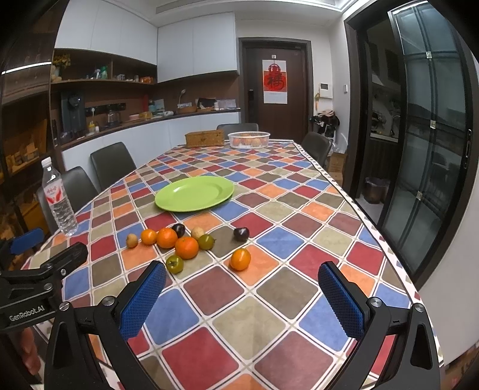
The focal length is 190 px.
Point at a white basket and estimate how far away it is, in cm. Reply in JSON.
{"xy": [243, 140], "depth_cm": 98.4}
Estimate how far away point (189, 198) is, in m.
0.48
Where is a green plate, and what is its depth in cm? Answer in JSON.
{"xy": [198, 193], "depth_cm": 50.9}
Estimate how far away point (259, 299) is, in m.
0.23
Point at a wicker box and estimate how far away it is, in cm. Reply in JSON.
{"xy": [212, 137], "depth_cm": 112.2}
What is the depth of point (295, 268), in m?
0.27
